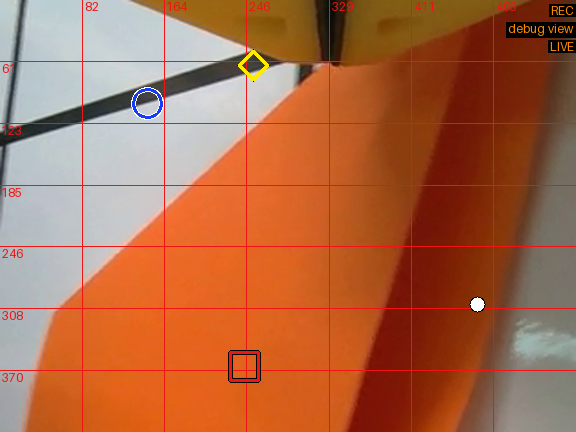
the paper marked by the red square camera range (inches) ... 4.4
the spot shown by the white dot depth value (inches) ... 3.5
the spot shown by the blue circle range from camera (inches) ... 5.8
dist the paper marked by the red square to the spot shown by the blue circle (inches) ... 2.4
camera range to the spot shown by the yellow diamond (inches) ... 5.0
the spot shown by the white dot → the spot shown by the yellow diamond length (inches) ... 2.4
